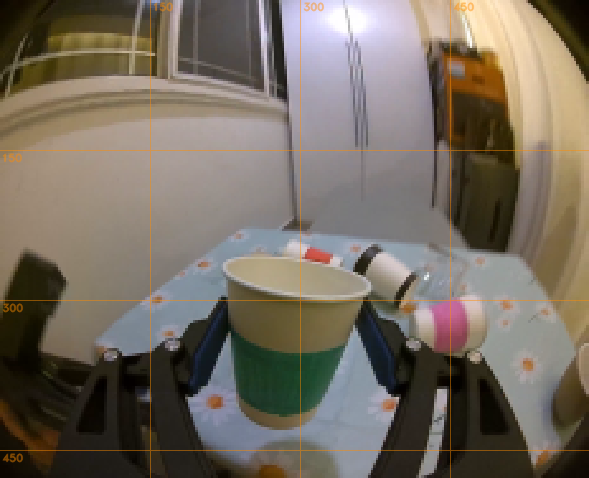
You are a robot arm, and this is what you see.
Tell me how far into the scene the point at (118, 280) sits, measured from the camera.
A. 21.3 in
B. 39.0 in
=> A. 21.3 in
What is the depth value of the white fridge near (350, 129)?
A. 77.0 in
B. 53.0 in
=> B. 53.0 in
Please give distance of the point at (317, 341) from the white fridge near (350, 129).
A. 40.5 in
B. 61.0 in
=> B. 61.0 in
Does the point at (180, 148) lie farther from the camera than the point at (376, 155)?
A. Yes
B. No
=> B. No
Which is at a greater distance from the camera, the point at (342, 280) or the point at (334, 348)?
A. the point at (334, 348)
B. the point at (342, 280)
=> B. the point at (342, 280)
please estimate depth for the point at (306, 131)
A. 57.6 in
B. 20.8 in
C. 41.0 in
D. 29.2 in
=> A. 57.6 in
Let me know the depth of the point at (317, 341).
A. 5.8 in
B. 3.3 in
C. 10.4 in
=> B. 3.3 in
